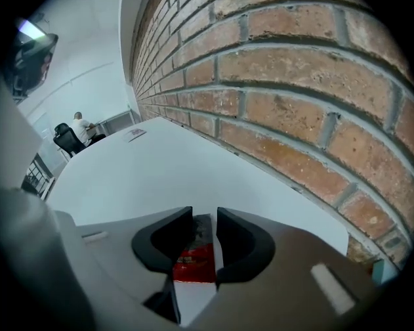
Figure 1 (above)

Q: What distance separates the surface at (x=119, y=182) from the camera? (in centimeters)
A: ~15.6 centimetres
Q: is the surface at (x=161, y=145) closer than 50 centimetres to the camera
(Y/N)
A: Y
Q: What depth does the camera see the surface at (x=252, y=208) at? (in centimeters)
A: ~11.2 centimetres
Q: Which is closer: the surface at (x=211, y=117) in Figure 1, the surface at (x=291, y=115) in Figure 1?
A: the surface at (x=291, y=115) in Figure 1
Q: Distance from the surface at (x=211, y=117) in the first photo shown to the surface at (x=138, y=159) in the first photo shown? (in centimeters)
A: ~19.2 centimetres
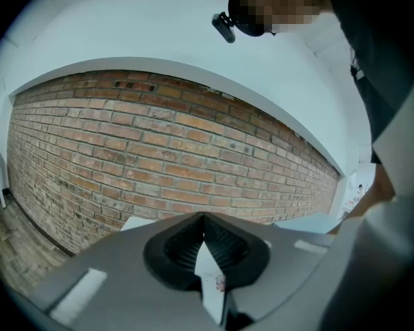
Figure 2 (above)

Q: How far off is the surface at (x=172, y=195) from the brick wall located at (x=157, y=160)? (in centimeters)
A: ~17.1 centimetres
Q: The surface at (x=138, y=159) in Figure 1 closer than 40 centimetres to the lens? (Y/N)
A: Y
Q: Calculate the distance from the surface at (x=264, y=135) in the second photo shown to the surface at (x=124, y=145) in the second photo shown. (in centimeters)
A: ~70.2 centimetres
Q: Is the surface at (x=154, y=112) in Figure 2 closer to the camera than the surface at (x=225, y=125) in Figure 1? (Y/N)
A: N
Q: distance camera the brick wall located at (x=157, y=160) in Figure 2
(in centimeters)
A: ~41.1 centimetres
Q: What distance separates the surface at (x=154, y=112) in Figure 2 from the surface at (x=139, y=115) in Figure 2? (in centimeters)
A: ~6.8 centimetres
